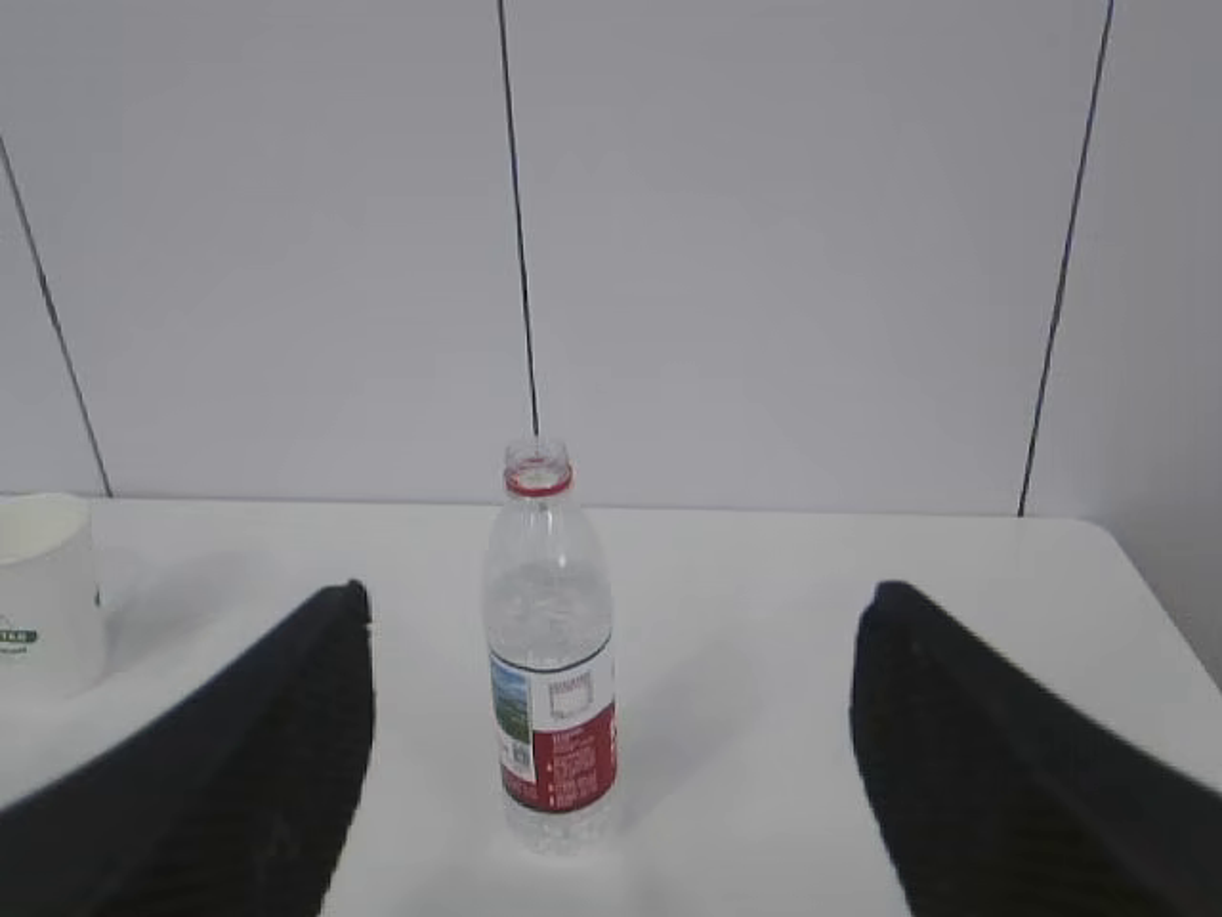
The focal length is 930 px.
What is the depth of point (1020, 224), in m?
0.67
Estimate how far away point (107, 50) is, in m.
0.67
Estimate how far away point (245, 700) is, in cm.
8.6
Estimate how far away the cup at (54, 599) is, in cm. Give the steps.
Real span: about 13.1 cm
Edges: (54, 493), (54, 696)
Span in the image = 696 - 493 = 203 px
Distance from the camera = focal length * real span / span in the image = 930 * 13.1 / 203 = 60.0 cm
